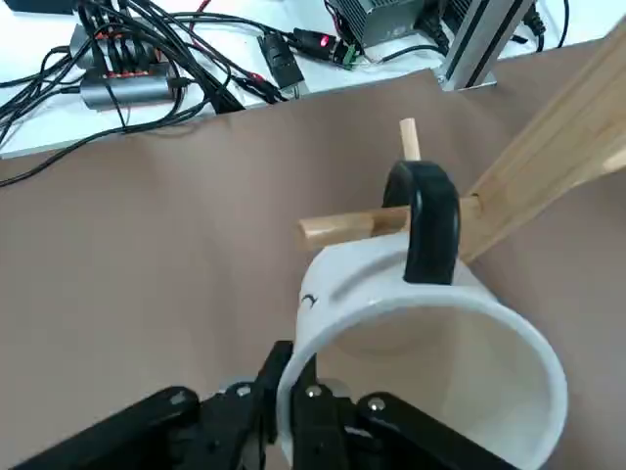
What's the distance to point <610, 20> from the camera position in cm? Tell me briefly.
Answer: Relative to the camera, point <610, 20> sits at a depth of 52.8 centimeters.
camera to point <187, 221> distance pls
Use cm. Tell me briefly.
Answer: Relative to the camera, point <187, 221> sits at a depth of 38.9 centimeters.
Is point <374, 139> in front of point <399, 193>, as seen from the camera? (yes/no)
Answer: no
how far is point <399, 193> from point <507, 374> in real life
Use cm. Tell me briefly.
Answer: From point <507, 374> to point <399, 193> it is 8.4 centimeters.
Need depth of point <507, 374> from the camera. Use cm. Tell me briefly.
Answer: Measured from the camera, point <507, 374> is 14.9 centimeters away.
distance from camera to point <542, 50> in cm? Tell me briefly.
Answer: Point <542, 50> has a depth from the camera of 50.4 centimeters.
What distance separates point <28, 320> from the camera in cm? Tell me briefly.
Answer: Measured from the camera, point <28, 320> is 34.6 centimeters away.
